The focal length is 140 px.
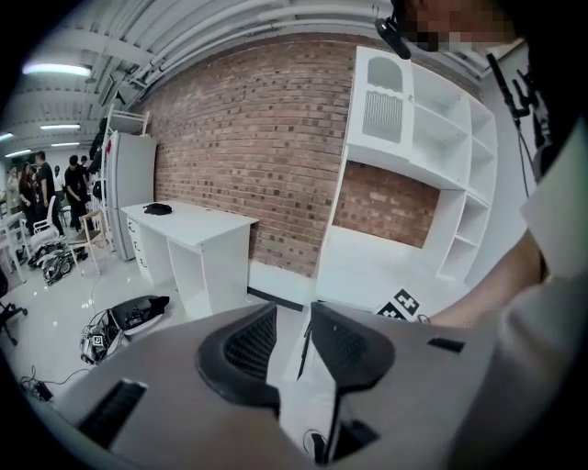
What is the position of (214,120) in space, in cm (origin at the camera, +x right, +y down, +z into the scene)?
(-72.0, -104.3, 95.8)

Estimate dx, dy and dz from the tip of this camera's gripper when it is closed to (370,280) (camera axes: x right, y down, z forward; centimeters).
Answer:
(28.7, 12.3, 36.3)

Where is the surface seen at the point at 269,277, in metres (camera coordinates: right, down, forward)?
(-0.211, 0.394, 1.208)

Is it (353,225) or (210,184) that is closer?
(353,225)

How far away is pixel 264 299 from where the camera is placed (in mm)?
1279

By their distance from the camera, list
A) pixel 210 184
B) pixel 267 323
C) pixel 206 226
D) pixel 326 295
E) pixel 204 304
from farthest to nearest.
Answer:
pixel 210 184 → pixel 204 304 → pixel 206 226 → pixel 326 295 → pixel 267 323

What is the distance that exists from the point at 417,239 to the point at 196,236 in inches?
56.36

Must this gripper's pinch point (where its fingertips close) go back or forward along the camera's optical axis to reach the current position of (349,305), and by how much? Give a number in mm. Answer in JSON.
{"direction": "forward", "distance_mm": 230}

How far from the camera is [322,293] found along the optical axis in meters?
0.372

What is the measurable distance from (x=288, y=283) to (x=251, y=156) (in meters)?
1.097

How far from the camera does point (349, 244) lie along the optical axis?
0.836 metres

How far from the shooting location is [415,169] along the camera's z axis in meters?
0.530

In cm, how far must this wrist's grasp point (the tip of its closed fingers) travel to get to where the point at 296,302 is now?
124.7

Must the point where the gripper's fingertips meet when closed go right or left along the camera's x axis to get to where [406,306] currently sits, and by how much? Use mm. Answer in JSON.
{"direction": "right", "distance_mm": 204}

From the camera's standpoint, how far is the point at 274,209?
1046mm

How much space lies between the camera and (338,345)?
74 mm

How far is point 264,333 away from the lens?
86mm

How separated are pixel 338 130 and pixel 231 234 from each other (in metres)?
0.979

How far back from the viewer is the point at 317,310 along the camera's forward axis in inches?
3.89

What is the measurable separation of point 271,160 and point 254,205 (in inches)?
14.73

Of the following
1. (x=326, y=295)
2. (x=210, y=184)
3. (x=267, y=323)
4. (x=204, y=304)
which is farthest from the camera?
(x=210, y=184)

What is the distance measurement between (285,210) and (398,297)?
90.4cm

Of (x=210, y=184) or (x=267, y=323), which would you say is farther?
(x=210, y=184)

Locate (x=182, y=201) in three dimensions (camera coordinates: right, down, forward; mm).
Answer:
(-1231, -364, 1284)

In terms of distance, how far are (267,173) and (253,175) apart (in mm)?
128

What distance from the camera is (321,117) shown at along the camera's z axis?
779mm

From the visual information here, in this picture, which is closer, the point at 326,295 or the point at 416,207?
the point at 326,295
